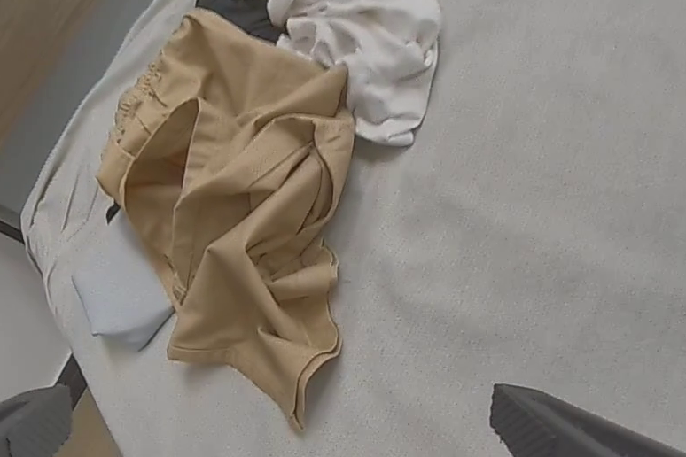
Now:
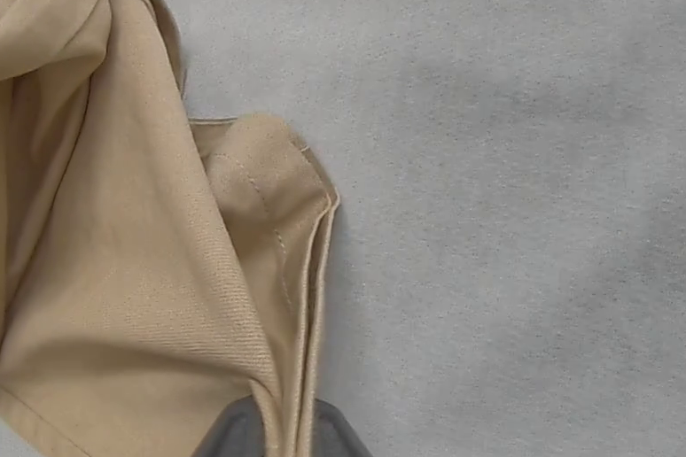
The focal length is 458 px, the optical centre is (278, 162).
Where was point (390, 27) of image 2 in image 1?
[667, 270]
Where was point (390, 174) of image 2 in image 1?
[651, 373]
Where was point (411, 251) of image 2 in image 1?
[655, 425]
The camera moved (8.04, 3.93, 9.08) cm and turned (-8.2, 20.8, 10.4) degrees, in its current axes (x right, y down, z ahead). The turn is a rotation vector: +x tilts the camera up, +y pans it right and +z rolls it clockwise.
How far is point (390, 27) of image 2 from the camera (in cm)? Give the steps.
In image 1: (667, 270)
Lens distortion: too large to triangulate
Depth: about 14.8 cm
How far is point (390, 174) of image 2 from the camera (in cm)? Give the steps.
In image 1: (651, 373)
Lens distortion: too large to triangulate
Depth: about 13.5 cm
